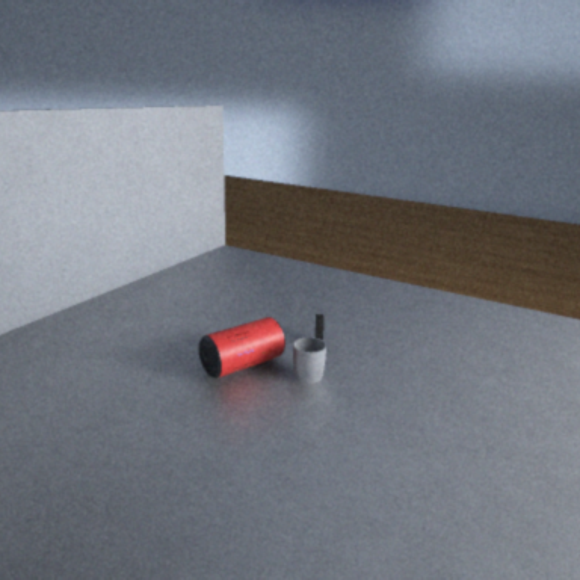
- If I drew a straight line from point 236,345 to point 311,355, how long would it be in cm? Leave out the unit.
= 11
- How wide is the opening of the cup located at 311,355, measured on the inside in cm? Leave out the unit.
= 5
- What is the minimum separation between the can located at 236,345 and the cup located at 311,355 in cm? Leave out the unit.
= 3
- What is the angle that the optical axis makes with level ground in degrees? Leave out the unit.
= 22
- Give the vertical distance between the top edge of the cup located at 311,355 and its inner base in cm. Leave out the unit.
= 5
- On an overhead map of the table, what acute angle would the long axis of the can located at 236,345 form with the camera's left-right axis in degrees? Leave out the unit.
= 37
